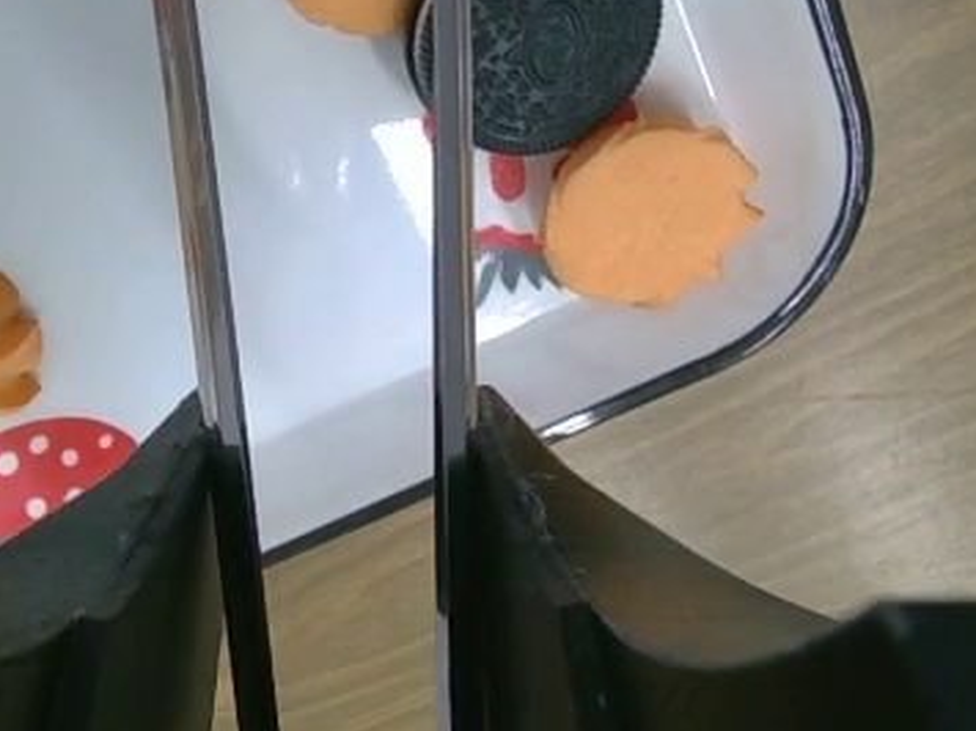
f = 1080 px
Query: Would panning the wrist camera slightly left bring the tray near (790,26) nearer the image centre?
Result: no
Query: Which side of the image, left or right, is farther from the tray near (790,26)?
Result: left
